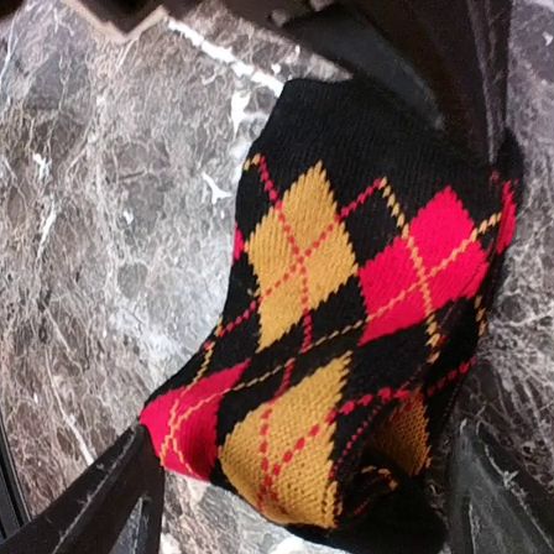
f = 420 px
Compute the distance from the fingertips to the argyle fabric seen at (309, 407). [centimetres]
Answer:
0.9
